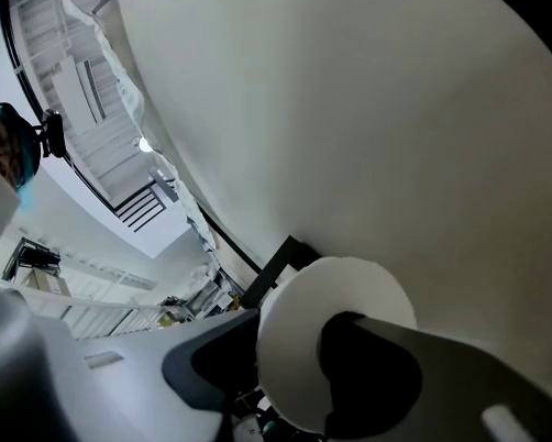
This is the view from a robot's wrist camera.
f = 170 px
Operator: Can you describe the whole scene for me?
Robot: A gripper with dark fingertips is at a white roll, seen close up through a tilted wide-angle view. A large plain off-white surface fills the upper right. On the left there's a high white ceiling with a railing and some clutter further back.
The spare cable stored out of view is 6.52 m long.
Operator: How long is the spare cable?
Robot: 6.52 m
Operator: So how far is the spot at pixel 414,231 from the spot at pixel 370,199? In cm, please. Roughly is fine. Tell me briefly.
Robot: Straight line: 3 cm.
Operator: Distance between the spot at pixel 384,218 and the toilet paper roll located at 319,305 please
In cm, please. Roughly is fine. Answer in a sentence.
Robot: It comes to 6 cm.
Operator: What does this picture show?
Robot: A tilted wrist-camera view of a gripper at a white roll, with a pale surface beside it and a bright indoor space behind.
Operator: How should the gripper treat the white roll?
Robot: Grip it gently so it doesn't get crushed or dented.
